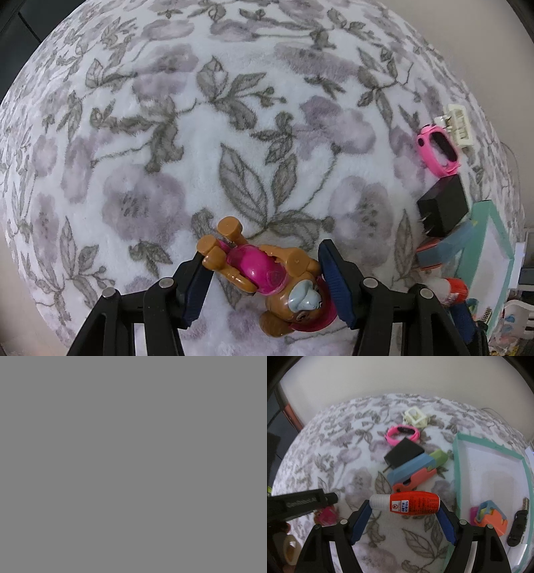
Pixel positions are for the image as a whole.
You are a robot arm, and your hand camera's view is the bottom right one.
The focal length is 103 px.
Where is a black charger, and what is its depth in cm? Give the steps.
Pixel: (403, 454)
Edges: (385, 461), (416, 443)
Size in the image = √((416 − 385)² + (461 − 443)²) = 36 px
Actual size ≈ 5.4 cm
Distance = focal length × actual size ÷ size in the image = 103 × 5.4 ÷ 36 = 15.5 cm
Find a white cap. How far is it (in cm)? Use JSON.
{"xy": [380, 502], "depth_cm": 10.4}
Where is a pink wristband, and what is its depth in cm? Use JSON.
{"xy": [402, 433], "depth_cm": 20.7}
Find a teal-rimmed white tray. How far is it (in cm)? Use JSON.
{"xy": [457, 472], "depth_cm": 13.6}
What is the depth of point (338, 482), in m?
0.170
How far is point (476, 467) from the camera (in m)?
0.151
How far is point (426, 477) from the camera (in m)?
0.144
